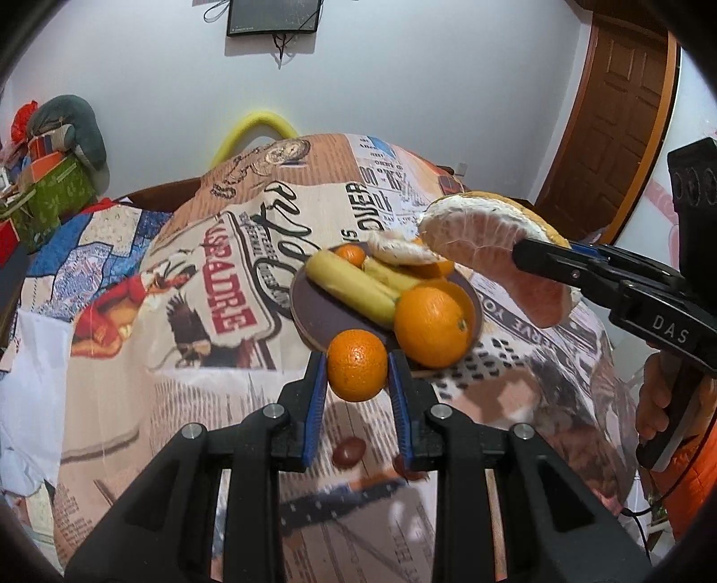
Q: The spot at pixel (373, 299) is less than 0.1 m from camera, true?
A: no
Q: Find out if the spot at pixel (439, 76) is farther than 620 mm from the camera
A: yes
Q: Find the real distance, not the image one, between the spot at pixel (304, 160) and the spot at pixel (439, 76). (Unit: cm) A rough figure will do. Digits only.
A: 125
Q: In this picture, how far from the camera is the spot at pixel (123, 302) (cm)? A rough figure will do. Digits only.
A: 22
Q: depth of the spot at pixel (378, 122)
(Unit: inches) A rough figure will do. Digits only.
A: 50
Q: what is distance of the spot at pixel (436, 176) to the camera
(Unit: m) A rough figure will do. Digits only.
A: 0.58
